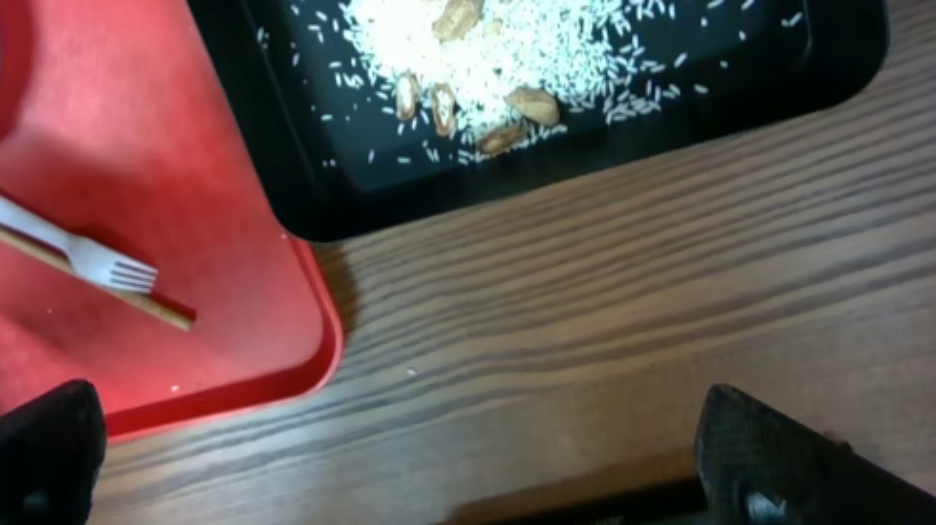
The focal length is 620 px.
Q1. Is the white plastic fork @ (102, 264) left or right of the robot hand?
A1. Left

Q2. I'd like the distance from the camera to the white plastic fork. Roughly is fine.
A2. 366 millimetres

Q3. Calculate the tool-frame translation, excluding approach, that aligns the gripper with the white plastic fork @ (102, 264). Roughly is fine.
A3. Left: 178 millimetres, down: 123 millimetres

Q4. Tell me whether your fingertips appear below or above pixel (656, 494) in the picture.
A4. Above

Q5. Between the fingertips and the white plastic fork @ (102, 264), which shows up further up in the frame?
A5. The white plastic fork @ (102, 264)

